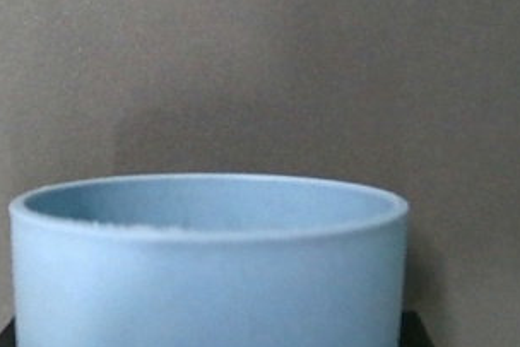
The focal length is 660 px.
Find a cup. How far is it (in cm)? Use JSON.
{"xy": [206, 317], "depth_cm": 10.6}
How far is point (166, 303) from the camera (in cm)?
10.6
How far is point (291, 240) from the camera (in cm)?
10.9
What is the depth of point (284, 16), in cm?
17.7
